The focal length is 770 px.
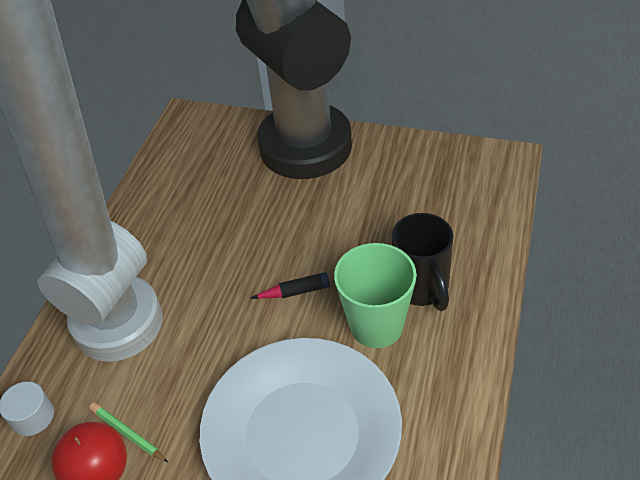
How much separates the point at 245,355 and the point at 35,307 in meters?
1.269

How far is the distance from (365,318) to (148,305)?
25.3 cm

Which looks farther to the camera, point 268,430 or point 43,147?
point 268,430

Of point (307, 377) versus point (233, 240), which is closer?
point (307, 377)

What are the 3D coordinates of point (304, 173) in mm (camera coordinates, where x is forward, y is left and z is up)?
(1025, 21, 88)

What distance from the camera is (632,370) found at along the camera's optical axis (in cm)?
171.7

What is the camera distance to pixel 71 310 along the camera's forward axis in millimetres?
817

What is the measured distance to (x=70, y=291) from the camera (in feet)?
2.563

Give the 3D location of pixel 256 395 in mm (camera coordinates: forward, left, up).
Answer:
(820, 68, -166)

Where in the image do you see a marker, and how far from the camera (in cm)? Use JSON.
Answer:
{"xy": [296, 287], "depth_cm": 89.9}

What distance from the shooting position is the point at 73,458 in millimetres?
726

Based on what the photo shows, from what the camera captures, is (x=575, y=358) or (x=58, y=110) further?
(x=575, y=358)

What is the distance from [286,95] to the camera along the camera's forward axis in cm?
96.3

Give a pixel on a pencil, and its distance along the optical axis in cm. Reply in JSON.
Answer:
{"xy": [126, 431], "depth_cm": 80.1}

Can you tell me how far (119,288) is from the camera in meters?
0.807

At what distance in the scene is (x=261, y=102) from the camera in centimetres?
242.7

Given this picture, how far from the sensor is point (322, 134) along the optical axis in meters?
1.022

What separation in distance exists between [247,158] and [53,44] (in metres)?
0.506

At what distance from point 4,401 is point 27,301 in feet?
4.066
